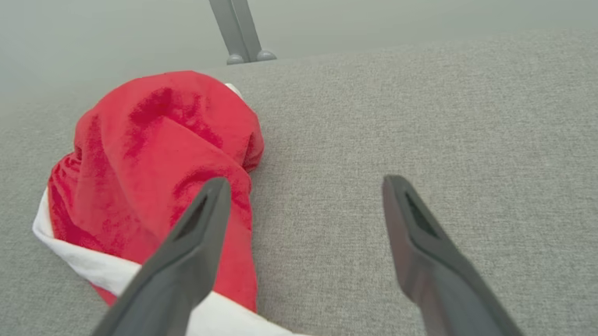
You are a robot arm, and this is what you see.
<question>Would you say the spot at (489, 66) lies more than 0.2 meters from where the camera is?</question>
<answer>Yes.</answer>
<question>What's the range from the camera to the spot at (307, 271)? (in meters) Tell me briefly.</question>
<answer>The z-distance from the camera to the spot at (307, 271) is 0.225 meters.</answer>
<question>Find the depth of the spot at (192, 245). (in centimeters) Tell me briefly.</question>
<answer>The spot at (192, 245) has a depth from the camera of 8.4 centimeters.</answer>
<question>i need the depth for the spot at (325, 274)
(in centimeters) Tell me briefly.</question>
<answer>The spot at (325, 274) lies at roughly 22.2 centimeters from the camera.</answer>
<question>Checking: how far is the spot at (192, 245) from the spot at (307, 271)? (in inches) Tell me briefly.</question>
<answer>Between the spot at (192, 245) and the spot at (307, 271), the distance is 5.9 inches.</answer>
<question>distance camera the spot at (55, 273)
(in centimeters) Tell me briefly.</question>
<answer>Seen from the camera, the spot at (55, 273) lies at a depth of 26.4 centimeters.</answer>
